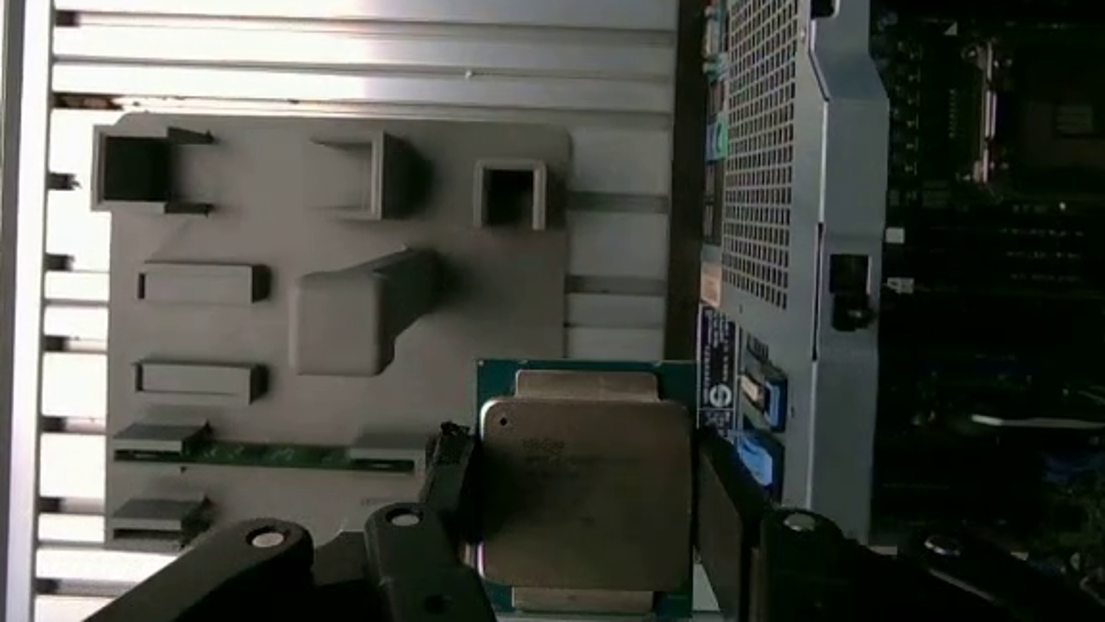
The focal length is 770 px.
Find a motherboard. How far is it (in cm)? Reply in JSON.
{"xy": [1030, 309], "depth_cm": 34.4}
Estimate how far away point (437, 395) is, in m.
0.361
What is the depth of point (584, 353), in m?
0.366
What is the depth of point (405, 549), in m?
0.102
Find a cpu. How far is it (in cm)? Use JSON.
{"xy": [586, 509], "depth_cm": 15.1}
